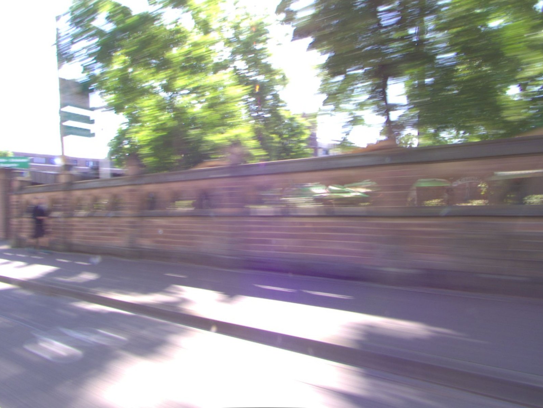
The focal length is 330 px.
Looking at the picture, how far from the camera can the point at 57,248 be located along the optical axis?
11008 mm

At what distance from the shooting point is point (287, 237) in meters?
6.79

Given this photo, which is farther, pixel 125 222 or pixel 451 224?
pixel 125 222

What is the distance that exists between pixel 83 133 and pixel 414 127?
9640 mm

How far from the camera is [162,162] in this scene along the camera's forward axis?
12.5 metres

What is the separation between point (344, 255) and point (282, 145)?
26242 millimetres

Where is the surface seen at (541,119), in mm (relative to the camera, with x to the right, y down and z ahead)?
(15515, -4645, 19653)

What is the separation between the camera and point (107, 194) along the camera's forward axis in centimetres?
991

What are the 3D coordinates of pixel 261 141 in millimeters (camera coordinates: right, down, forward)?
(-810, -4930, 27449)

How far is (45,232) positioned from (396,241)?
36.0 ft

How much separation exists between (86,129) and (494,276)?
36.7 ft

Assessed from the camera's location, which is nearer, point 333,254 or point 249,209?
point 333,254

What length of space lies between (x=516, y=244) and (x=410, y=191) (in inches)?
63.5

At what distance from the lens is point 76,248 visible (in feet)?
34.9

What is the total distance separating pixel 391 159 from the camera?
5734 millimetres

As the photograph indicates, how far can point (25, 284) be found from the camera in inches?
280

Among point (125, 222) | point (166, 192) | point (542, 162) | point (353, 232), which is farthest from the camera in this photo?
point (125, 222)

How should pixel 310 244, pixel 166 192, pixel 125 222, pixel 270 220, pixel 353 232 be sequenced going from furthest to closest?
pixel 125 222 → pixel 166 192 → pixel 270 220 → pixel 310 244 → pixel 353 232

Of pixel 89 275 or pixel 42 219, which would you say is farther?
pixel 42 219

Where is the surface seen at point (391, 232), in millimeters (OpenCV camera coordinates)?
(2032, 456, 5705)

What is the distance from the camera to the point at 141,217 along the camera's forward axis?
9.07m

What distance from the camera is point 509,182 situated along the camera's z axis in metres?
5.12

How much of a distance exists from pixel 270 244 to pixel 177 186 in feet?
10.0
